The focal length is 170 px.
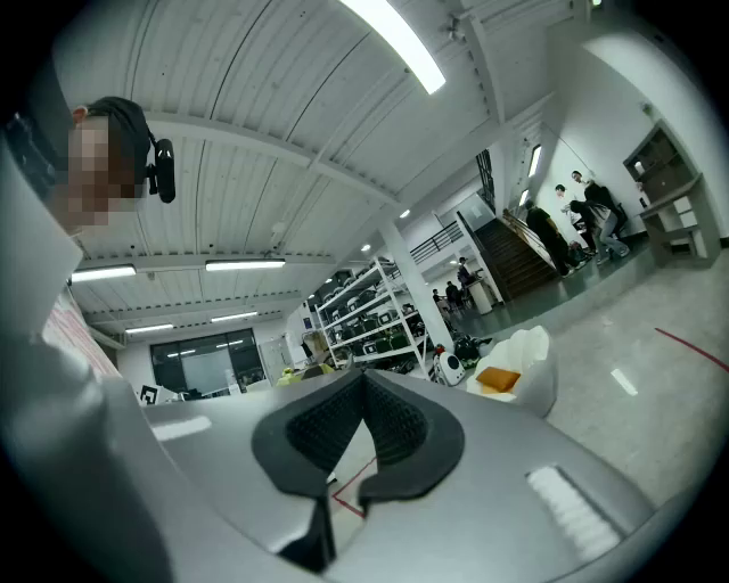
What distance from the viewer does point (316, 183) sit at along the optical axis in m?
1.849

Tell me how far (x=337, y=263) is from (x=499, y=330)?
317.3cm

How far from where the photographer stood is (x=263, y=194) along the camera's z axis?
1.641 m

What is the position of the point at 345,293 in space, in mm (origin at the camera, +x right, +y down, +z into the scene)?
(-380, 197, 2933)

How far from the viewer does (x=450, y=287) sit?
6010 mm

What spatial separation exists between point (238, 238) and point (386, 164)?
224.2cm

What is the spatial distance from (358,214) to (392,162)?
1.015 m

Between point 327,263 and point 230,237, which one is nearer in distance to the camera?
point 230,237

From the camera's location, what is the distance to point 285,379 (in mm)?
2497

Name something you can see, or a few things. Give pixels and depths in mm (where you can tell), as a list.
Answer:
- pillow (499, 378): 970 mm
- seat (533, 362)

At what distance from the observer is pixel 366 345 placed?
9.308 ft

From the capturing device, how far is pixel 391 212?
2737 millimetres

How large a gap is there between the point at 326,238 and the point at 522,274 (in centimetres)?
442.8

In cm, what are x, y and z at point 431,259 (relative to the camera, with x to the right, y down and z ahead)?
(286.9, -103.0, 743.6)

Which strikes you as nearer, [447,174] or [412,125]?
[412,125]

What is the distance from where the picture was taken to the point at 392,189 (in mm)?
2449

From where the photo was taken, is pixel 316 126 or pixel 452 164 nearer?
pixel 316 126

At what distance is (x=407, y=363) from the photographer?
2452 mm
